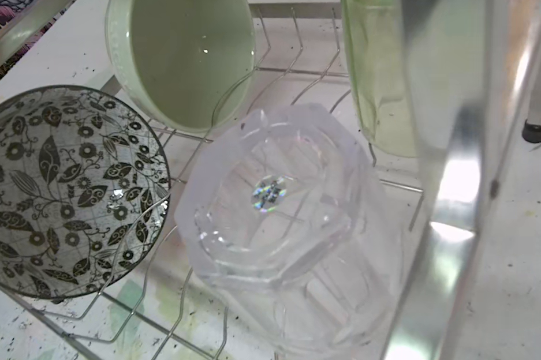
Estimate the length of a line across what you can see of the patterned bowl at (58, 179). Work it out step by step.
Actual size ≈ 12.4 cm
Edge pixels: (58, 86), (58, 299)
Size in the image = 299 − 86 = 213 px
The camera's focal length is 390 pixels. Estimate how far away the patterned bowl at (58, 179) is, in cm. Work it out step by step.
Depth = focal length × actual size / size in the image = 390 × 12.4 / 213 = 22.7 cm
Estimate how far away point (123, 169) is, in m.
0.265
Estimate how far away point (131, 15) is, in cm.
23.9
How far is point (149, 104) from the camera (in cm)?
25.4
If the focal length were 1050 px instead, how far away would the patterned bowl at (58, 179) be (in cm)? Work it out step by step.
Depth = focal length × actual size / size in the image = 1050 × 12.4 / 213 = 61.1 cm
